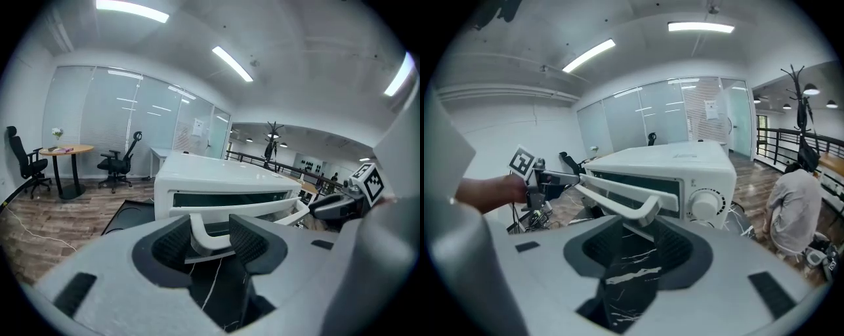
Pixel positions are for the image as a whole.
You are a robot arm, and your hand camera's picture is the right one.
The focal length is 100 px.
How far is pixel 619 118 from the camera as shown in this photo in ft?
8.51

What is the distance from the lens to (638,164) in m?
0.20

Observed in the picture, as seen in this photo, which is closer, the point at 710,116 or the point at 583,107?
the point at 710,116

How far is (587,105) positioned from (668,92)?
2459 mm

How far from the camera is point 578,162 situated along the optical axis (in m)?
3.09

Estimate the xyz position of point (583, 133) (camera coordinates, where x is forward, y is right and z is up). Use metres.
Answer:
(3.068, -1.859, 1.134)

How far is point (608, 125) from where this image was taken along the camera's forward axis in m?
2.73

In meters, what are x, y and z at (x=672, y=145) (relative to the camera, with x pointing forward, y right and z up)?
(0.332, 0.120, 0.076)

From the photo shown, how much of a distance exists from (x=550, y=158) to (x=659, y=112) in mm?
3193

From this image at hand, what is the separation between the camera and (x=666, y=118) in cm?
231.9

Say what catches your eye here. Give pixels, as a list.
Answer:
- door handle [614, 206]

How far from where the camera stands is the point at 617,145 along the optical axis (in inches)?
113.86

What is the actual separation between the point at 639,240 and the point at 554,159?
3161 mm

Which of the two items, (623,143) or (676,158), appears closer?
(676,158)

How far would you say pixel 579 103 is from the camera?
8.945 feet

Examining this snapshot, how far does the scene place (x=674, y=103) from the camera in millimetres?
2140

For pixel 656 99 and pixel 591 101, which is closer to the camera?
pixel 656 99

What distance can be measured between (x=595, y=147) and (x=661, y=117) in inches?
71.44
